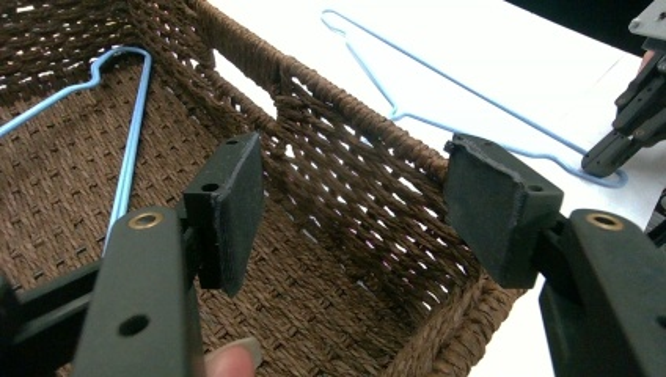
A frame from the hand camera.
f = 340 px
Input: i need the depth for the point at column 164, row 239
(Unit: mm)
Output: From where the picture was taken, the point at column 164, row 239 is about 69 mm away.
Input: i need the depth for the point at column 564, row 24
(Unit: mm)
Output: From where the picture was taken, the point at column 564, row 24 is about 535 mm away.
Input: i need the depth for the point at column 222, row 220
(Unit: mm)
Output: From where the picture was taken, the point at column 222, row 220 is about 79 mm away.
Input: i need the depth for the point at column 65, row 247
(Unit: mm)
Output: From where the picture was taken, the point at column 65, row 247 is about 214 mm away.
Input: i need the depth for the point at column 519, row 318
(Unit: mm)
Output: From where the picture was taken, the point at column 519, row 318 is about 222 mm away.
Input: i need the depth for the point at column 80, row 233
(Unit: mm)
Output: From where the picture was taken, the point at column 80, row 233 is about 222 mm away.
